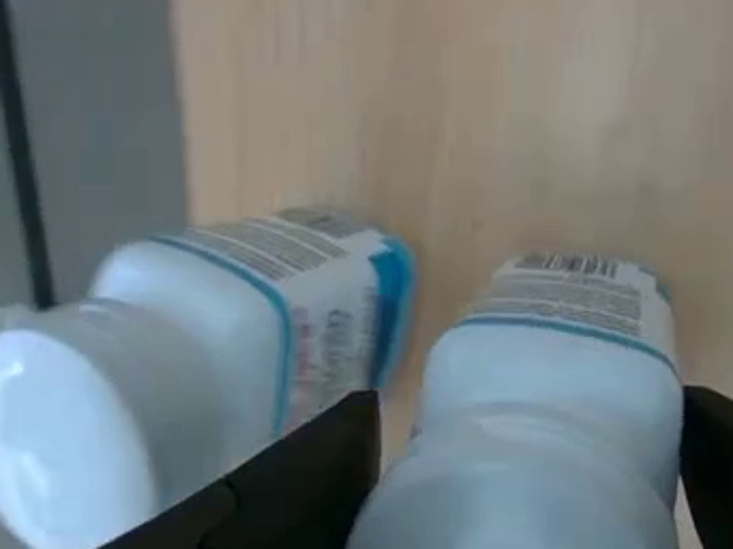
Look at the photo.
The white bottle near x=144, y=382 relative to the end effector axis, up/down, as seen from the wrist camera? Give it in millimetres. Answer in a sentence.
Answer: It's 12 millimeters up.
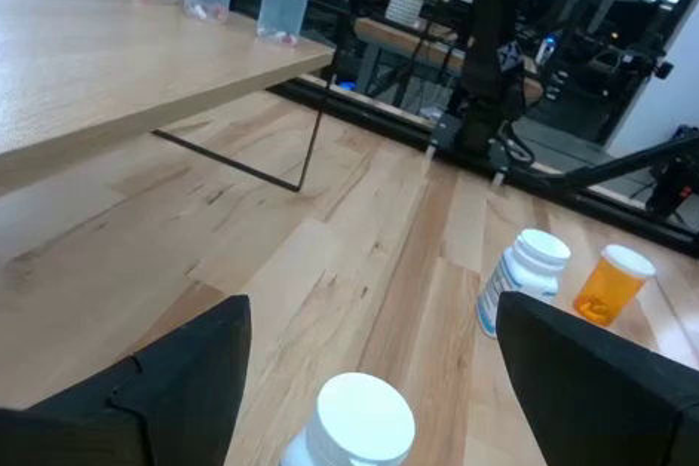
The white bottle near x=343, y=457 relative to the end effector axis, up/down, as seen from the wrist camera? Give it in millimetres. Answer in a sentence.
Answer: It's 74 millimeters down.
